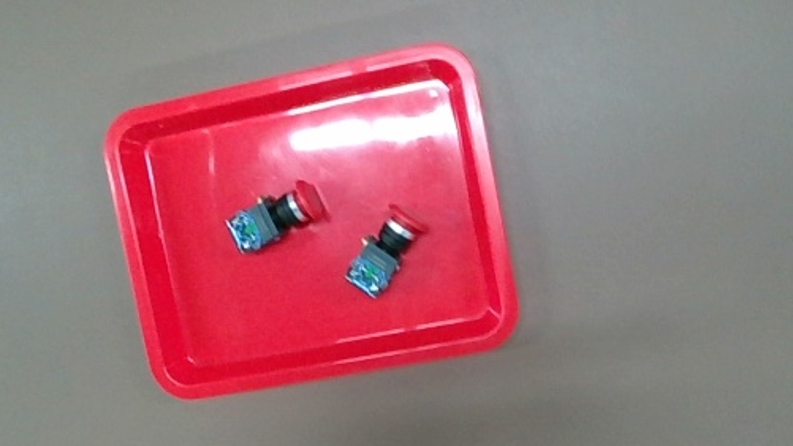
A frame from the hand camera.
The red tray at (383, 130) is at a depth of 54.7 centimetres.
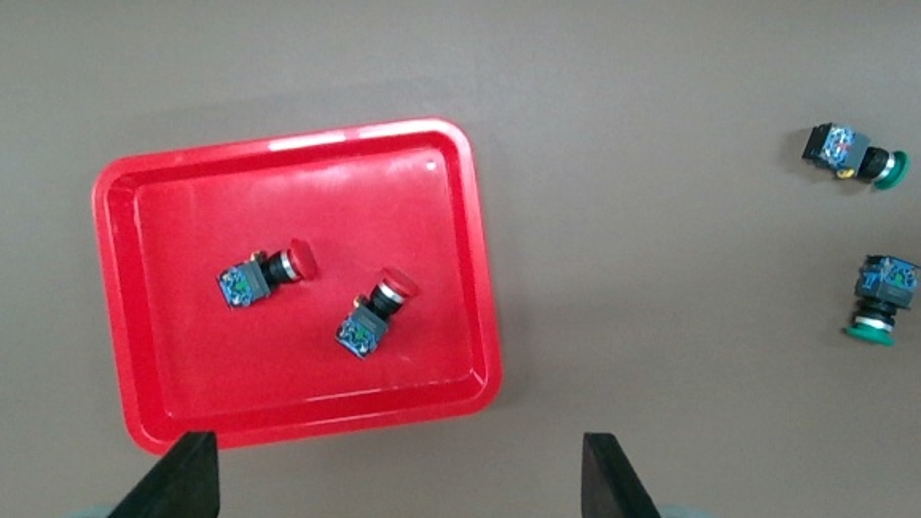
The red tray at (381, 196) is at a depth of 56.7 centimetres.
